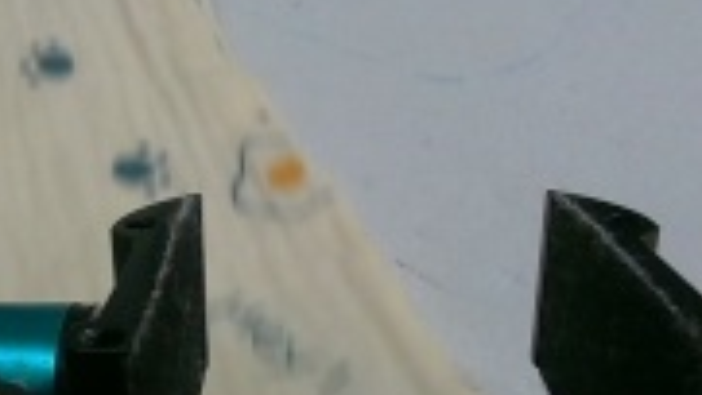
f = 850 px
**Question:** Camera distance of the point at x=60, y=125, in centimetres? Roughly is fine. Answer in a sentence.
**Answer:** In camera coordinates, the point at x=60, y=125 has a depth of 22 centimetres.

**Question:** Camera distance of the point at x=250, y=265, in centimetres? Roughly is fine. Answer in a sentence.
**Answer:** In camera coordinates, the point at x=250, y=265 has a depth of 19 centimetres.

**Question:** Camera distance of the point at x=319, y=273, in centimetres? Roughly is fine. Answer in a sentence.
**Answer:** In camera coordinates, the point at x=319, y=273 has a depth of 19 centimetres.

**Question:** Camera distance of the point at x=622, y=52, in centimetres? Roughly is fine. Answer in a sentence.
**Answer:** In camera coordinates, the point at x=622, y=52 has a depth of 26 centimetres.

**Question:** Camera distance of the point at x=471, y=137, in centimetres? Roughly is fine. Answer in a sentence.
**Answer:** In camera coordinates, the point at x=471, y=137 has a depth of 23 centimetres.

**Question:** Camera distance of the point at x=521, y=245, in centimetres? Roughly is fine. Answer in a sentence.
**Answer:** In camera coordinates, the point at x=521, y=245 has a depth of 20 centimetres.

